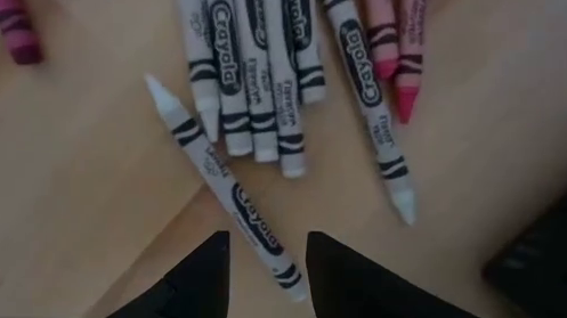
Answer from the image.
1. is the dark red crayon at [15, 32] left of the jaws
yes
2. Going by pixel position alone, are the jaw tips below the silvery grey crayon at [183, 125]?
yes
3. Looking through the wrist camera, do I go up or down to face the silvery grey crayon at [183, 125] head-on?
up
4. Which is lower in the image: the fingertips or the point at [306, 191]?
the fingertips
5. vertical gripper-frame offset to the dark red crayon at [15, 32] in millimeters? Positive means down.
-61
